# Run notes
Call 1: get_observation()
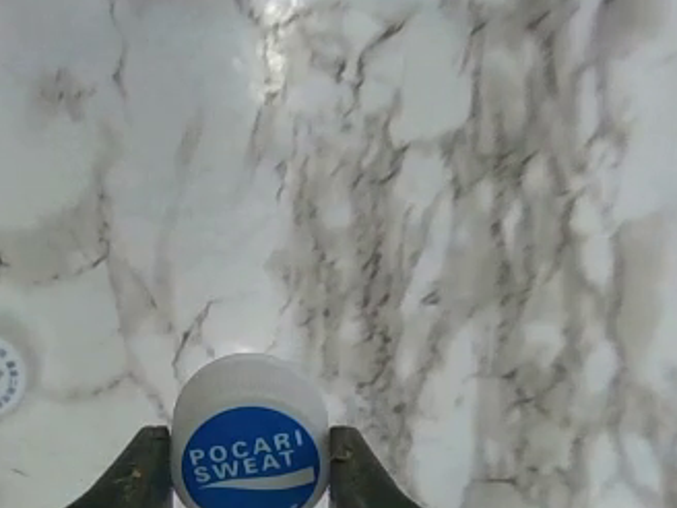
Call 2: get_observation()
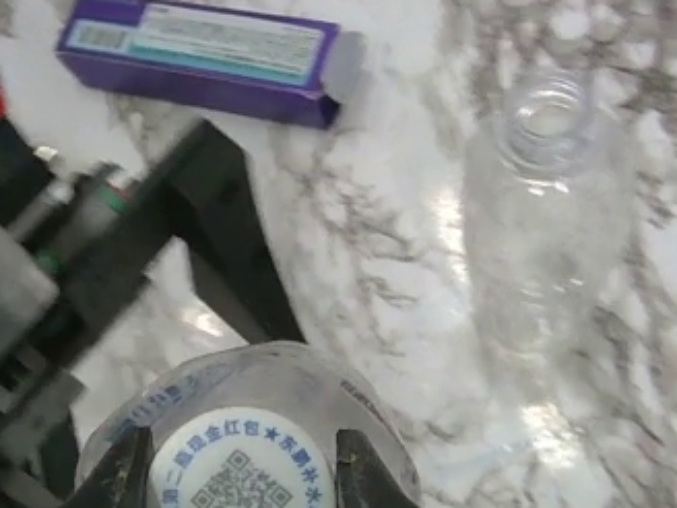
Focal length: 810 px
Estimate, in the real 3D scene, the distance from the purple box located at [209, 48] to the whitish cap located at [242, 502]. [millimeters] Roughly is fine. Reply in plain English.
In the real scene, the purple box located at [209, 48] and the whitish cap located at [242, 502] are separated by 430 mm, point to point.

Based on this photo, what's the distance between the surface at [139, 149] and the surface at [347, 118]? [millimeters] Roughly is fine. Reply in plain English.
The real-world distance between the surface at [139, 149] and the surface at [347, 118] is approximately 139 mm.

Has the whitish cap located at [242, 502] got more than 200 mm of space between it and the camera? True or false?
False.

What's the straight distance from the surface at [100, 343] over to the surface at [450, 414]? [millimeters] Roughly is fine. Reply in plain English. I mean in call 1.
The surface at [100, 343] and the surface at [450, 414] sit about 129 mm from each other.

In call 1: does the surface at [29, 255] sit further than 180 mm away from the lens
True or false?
True.

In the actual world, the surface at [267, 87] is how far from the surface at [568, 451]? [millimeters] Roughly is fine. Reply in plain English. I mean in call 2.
A string stretched from the surface at [267, 87] to the surface at [568, 451] would measure 261 mm.

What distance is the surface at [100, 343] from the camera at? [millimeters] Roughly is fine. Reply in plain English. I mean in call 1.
Along the camera's viewing axis, the surface at [100, 343] is 268 mm out.

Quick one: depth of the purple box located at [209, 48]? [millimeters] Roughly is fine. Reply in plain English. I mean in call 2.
Judging by eye, the purple box located at [209, 48] is 498 mm from the camera.

